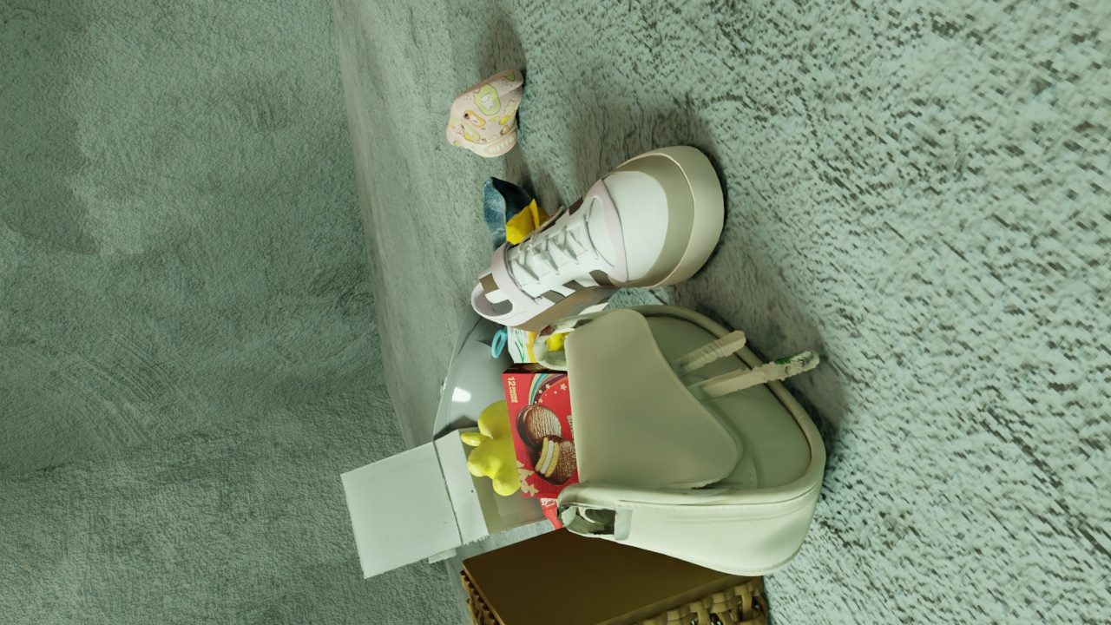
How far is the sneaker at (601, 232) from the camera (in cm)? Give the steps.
Opposite edges: (471, 293), (724, 207)
Actual size across the line of sight ≈ 23.1 cm
Apparent size = sqrt((724 - 471)^2 + (293 - 207)^2) = 267 px
Focal length ≈ 800 px
Distance = focal length * actual size / apparent size = 800 * 23.1 / 267 = 69.2 cm
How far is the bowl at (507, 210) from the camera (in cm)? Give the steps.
Opposite edges: (496, 178), (496, 248)
Actual size across the line of sight ≈ 9.2 cm
Apparent size = 248 - 178 = 70 px
Distance = focal length * actual size / apparent size = 800 * 9.2 / 70 = 105.1 cm
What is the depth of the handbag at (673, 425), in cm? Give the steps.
Opposite edges: (573, 443), (825, 445)
Actual size across the line of sight ≈ 18.4 cm
Apparent size = sqrt((825 - 573)^2 + (445 - 443)^2) = 252 px
Distance = focal length * actual size / apparent size = 800 * 18.4 / 252 = 58.4 cm
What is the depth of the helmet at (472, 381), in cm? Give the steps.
Opposite edges: (475, 313), (435, 438)
Actual size across the line of sight ≈ 21.0 cm
Apparent size = sqrt((475 - 435)^2 + (438 - 313)^2) = 131 px
Distance = focal length * actual size / apparent size = 800 * 21.0 / 131 = 128.2 cm
